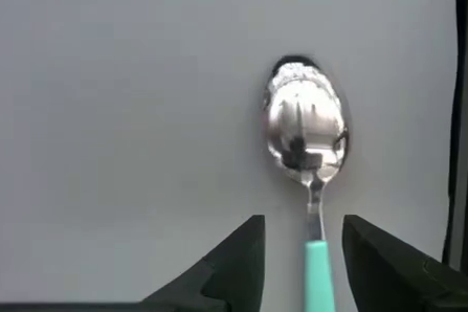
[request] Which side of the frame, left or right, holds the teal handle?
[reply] right
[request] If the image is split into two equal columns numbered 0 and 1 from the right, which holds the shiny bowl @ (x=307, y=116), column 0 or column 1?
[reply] column 0
